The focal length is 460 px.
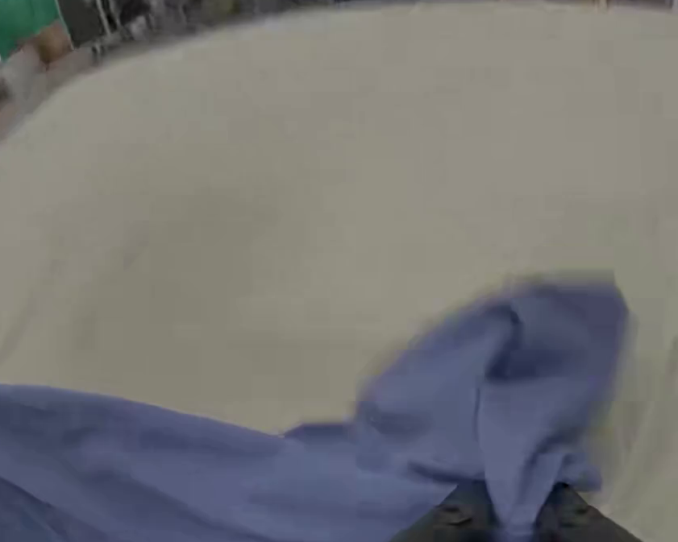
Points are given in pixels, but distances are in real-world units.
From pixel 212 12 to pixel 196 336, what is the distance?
13.329 ft

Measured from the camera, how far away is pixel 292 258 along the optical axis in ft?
1.20

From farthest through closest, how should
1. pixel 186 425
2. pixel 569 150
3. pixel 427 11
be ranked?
pixel 427 11
pixel 569 150
pixel 186 425

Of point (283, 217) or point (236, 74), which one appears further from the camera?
point (236, 74)

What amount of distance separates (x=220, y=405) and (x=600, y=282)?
0.26 m

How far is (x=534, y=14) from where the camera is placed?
0.67m

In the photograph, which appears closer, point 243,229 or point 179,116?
point 243,229

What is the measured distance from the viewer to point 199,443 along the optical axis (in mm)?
202

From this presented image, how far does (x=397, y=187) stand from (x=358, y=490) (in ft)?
0.91

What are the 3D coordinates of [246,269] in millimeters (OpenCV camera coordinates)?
(-75, -2, 374)

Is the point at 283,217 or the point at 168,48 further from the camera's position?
the point at 168,48

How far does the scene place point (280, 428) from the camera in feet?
0.88

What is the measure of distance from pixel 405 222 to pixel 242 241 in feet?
0.47

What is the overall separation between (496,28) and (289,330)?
1.939 feet

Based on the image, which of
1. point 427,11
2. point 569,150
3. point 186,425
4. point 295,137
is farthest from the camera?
point 427,11

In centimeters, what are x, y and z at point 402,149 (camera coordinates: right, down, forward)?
(5.6, -11.6, 43.0)

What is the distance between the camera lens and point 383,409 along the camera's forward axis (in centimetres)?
17.7

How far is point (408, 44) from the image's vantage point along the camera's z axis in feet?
2.10

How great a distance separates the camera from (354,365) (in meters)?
0.28

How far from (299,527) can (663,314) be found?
0.24 m

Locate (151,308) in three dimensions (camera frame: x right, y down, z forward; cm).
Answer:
(-16.1, 2.8, 38.0)

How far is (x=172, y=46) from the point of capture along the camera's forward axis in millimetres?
1109

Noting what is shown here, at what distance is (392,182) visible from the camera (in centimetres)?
39.7
